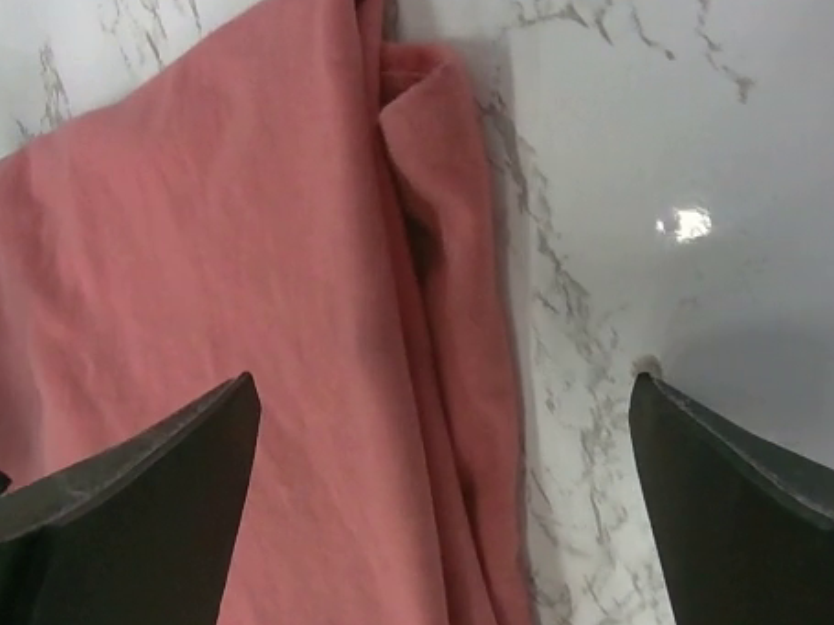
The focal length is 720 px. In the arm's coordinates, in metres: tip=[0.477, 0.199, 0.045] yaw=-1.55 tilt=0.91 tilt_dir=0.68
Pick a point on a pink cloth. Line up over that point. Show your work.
Pink cloth: at (274, 213)
Spot straight below the gripper: (500, 372)
Gap right in the image: about -0.058 m
Gap up in the image: about 0.035 m
Image right, in the arm's axes = (cos(yaw), sin(yaw)) = (cos(-1.55), sin(-1.55)) = (0.021, -1.000)
Image up, in the arm's axes = (-sin(yaw), cos(yaw)) = (1.000, 0.021)
Move = gap right * image right + gap up * image up = -0.058 * (0.021, -1.000) + 0.035 * (1.000, 0.021) = (0.034, 0.059) m
New position = tip + move = (0.477, 0.199) + (0.034, 0.059) = (0.511, 0.258) m
Length of the move = sqrt(0.034^2 + 0.059^2) = 0.068 m
Lined up already (within 0.02 m)? 0.068 >= 0.02, so no
